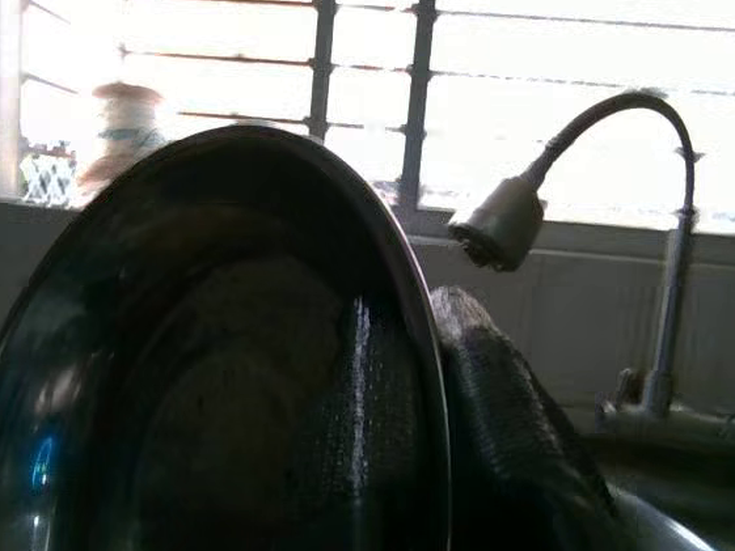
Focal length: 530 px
The range from the camera to pixel column 97, row 386 is 16.5 cm.
Seen from the camera, pixel column 465, row 486 lies at a depth of 6.4 cm.
Straight-line distance, pixel column 12, row 453 to pixel column 465, row 486: 14.6 cm.
Depth-wise, of pixel column 243, row 371 and pixel column 336, row 92, the nearer is pixel column 243, row 371.
From the viewpoint of this photo, pixel column 12, row 453 is 15.2 cm away.
The distance from the camera to pixel column 433, row 338 is 7.5 cm.
Pixel column 184, row 271 sits 16.2 cm from the camera.
